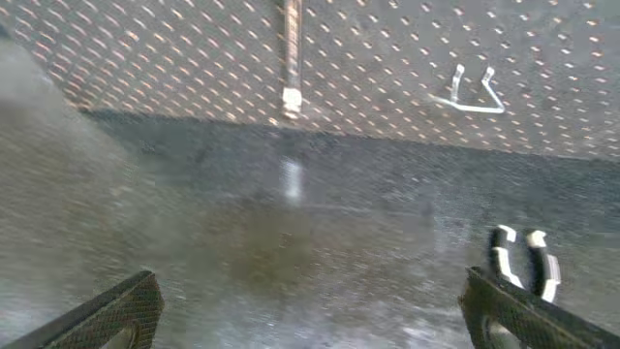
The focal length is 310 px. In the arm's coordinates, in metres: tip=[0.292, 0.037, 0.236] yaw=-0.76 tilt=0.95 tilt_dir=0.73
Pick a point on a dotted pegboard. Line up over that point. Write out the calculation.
Dotted pegboard: pixel (179, 58)
Where the gripper would land: (288, 321)
Error right in the image ≈ -0.127 m
Error up in the image ≈ 0.230 m
Image right, in the arm's axes = (cos(yaw), sin(yaw)) = (cos(-0.76), sin(-0.76)) = (0.725, -0.689)
Image up, in the arm's axes = (-sin(yaw), cos(yaw)) = (0.689, 0.725)
Move = error right × image right + error up × image up = -0.127 × (0.725, -0.689) + 0.230 × (0.689, 0.725) = (0.066, 0.254) m
New position = tip + move = (0.292, 0.037) + (0.066, 0.254) = (0.358, 0.291) m
Distance to move = √(0.066² + 0.254²) = 0.262 m
Already lined up (within 0.02 m)? 0.262 ≥ 0.02, so no
